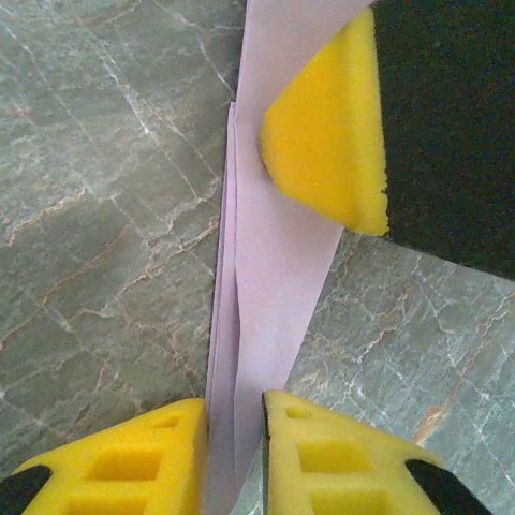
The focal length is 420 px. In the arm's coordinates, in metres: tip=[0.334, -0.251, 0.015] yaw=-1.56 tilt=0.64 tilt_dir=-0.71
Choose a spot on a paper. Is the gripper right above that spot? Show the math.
Paper: pixel (277, 246)
Spot straight below the gripper: (233, 411)
Gap right in the picture: about 0.011 m
Gap up in the picture: about 0.038 m
Picture right, in the arm's axes = (cos(yaw), sin(yaw)) = (cos(-1.56), sin(-1.56)) = (0.011, -1.000)
Picture up, in the arm's axes = (-sin(yaw), cos(yaw)) = (1.000, 0.011)
Move = gap right * picture right + gap up * picture up = 0.011 * (0.011, -1.000) + 0.038 * (1.000, 0.011) = (0.038, -0.011) m
Goal = tip + move = (0.334, -0.251) + (0.038, -0.011) = (0.372, -0.262) m
Length of the move = sqrt(0.038^2 + (-0.011)^2) = 0.040 m
Lined up (within 0.02 m)? 0.040 >= 0.02, so no
